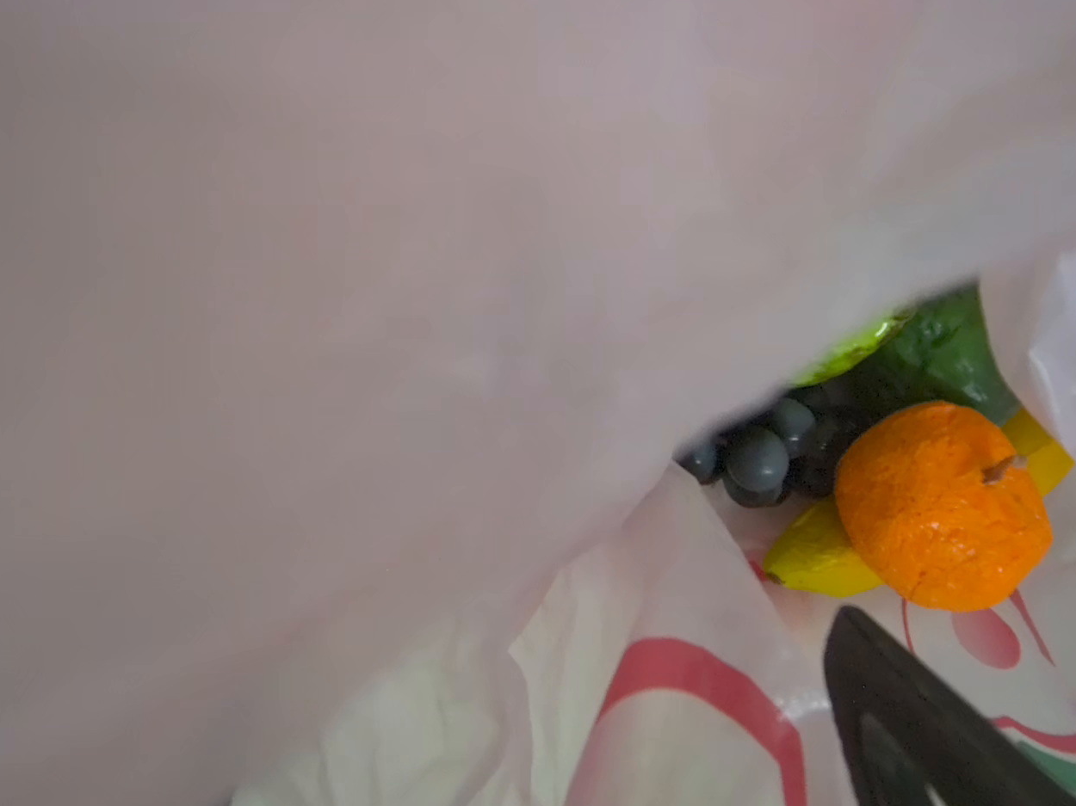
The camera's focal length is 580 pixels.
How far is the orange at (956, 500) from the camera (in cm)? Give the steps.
Actual size ≈ 5.3 cm
Edge pixels: (865, 562), (1020, 458)
Apparent size = √((1020 − 865)² + (562 − 458)²) = 187 px
Depth = focal length × actual size ÷ apparent size = 580 × 5.3 ÷ 187 = 16.4 cm
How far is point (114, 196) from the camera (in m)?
0.184
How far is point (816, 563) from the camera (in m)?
0.184
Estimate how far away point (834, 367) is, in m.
0.189
